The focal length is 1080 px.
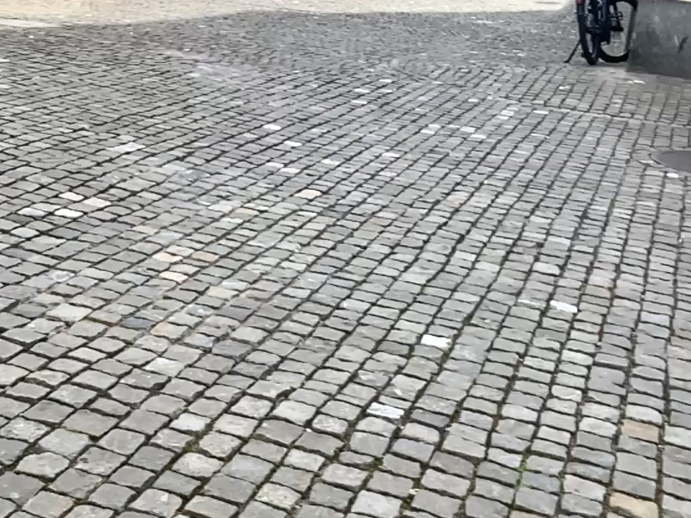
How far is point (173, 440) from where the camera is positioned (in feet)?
9.03

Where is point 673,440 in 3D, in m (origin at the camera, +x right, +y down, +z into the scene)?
(0.94, 0.52, 3.12)

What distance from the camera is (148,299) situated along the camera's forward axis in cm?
367

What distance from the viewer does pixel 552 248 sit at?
4.77 metres

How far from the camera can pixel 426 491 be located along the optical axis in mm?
2672

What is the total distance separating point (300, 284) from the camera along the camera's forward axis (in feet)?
13.1

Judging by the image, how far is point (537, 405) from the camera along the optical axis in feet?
10.6

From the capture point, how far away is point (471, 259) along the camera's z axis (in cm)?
451

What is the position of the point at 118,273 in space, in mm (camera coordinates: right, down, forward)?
(-814, 54, 3866)

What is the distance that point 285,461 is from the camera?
107 inches

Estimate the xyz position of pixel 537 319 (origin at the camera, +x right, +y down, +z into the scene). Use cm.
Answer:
(69, 22, 392)

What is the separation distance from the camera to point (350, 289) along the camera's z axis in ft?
13.1
